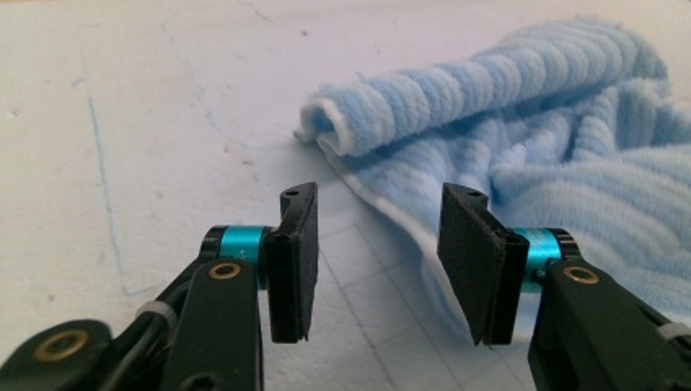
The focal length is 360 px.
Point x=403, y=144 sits 16.7cm from the camera.
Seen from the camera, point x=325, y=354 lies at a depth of 11.9cm.
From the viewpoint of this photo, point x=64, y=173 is 15.6cm away.
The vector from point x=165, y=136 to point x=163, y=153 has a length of 1.4cm.
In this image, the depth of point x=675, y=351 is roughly 5.2cm.
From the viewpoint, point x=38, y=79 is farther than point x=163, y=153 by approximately 2.6cm.
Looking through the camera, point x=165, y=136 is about 17.8cm away.
